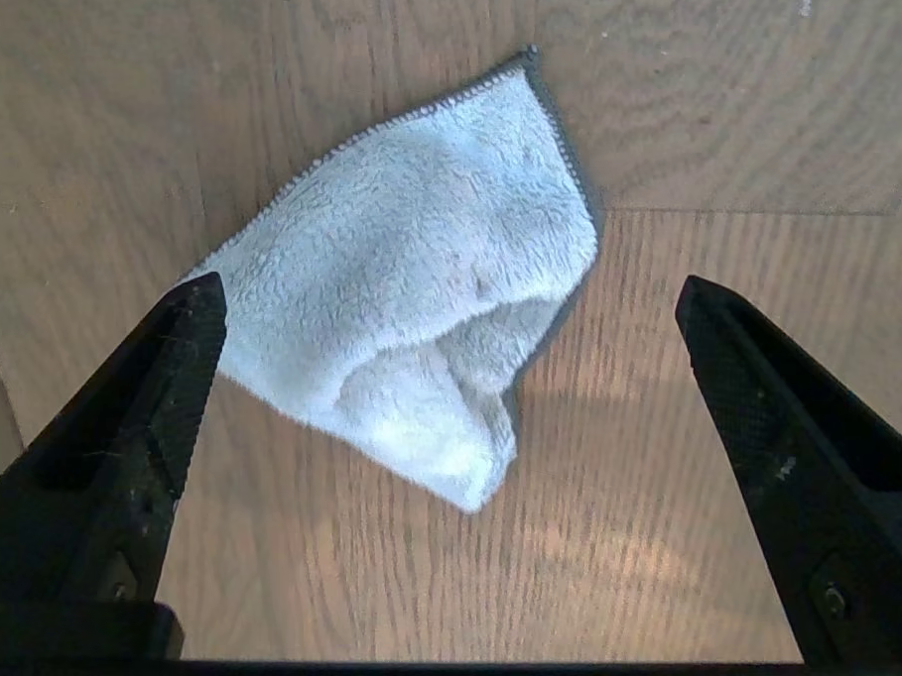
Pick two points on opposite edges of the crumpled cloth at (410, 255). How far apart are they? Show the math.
Actual span ~ 13.6 cm
Opposite edges: (318, 428), (516, 60)
Span in the image = sqrt((516 - 318)**2 + (428 - 60)**2) = 418 px
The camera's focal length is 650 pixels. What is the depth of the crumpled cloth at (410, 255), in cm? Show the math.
Distance = focal length * actual span / span in the image = 650 * 13.6 / 418 = 21.1 cm
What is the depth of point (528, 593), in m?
0.324
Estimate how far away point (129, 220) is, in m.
0.260
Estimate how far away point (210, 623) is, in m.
0.364
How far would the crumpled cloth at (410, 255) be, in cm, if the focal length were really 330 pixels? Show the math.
Distance = focal length * actual span / span in the image = 330 * 13.6 / 418 = 10.7 cm
